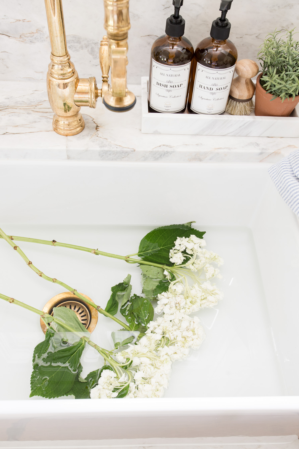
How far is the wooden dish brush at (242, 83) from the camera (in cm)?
70.6
